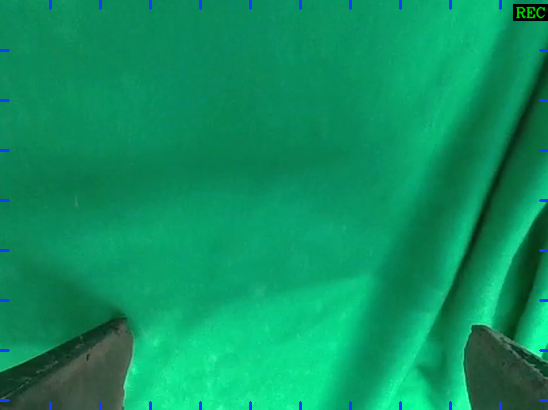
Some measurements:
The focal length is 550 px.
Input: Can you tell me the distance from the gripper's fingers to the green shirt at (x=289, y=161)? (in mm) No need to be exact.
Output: approximately 48 mm
